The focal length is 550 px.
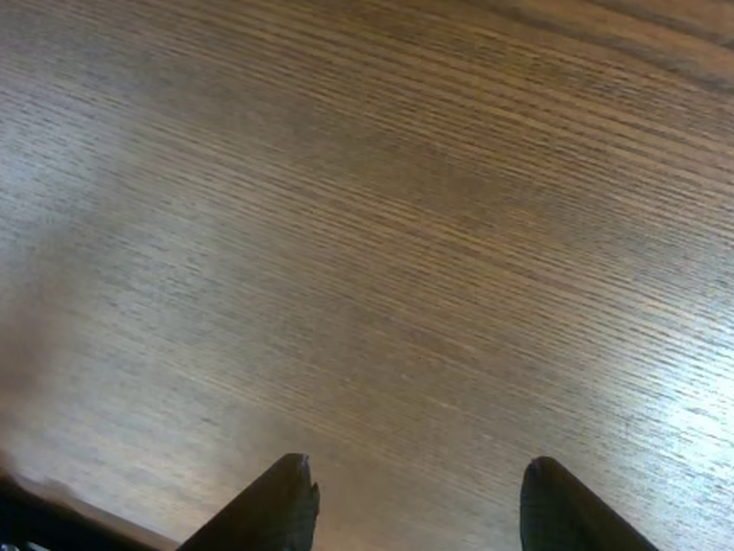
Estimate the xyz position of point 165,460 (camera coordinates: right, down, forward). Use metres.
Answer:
(-0.101, 0.094, 0.283)

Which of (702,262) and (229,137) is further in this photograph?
(229,137)

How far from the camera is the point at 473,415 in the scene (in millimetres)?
205

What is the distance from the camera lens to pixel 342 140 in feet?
0.57

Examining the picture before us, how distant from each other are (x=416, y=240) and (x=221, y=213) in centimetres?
7.3

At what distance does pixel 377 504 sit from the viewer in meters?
0.24

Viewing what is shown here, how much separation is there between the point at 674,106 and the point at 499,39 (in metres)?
0.05

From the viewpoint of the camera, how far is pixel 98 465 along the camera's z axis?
30.6cm

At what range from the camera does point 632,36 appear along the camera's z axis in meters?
0.14

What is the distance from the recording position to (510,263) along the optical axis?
17.3 centimetres

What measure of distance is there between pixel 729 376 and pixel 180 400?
22.3 cm

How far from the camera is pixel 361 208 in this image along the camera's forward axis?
7.21 inches

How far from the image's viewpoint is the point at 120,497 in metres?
0.31

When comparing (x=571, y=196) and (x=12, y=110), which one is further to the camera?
(x=12, y=110)

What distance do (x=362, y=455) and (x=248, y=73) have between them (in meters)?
0.16

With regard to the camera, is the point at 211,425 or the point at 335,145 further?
the point at 211,425

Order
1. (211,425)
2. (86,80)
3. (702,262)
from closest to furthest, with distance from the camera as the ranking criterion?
(702,262), (86,80), (211,425)

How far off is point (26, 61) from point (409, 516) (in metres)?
0.23

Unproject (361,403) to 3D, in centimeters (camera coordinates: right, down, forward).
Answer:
(-0.2, 5.2, 22.2)

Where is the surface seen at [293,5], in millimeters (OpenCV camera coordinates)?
(-21, -79, 162)

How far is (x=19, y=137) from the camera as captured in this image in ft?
0.72

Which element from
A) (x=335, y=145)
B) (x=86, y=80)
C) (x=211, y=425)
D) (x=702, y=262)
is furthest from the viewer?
(x=211, y=425)
